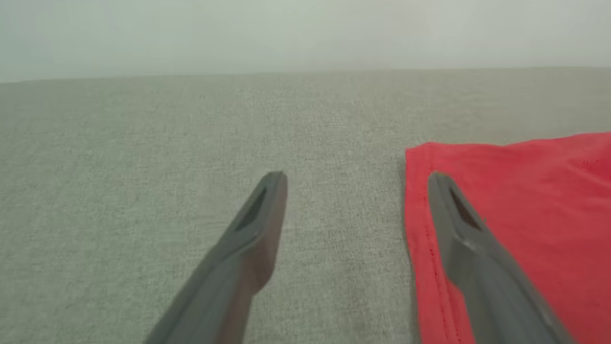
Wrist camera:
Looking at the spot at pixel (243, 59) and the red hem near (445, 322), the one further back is the spot at pixel (243, 59).
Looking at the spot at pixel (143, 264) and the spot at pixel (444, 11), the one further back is the spot at pixel (444, 11).
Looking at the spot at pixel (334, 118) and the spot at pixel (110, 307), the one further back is the spot at pixel (334, 118).
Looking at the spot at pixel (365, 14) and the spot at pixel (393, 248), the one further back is the spot at pixel (365, 14).
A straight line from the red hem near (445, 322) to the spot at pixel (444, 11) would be 47.5cm long.
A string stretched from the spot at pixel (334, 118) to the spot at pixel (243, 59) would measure 27.7cm.
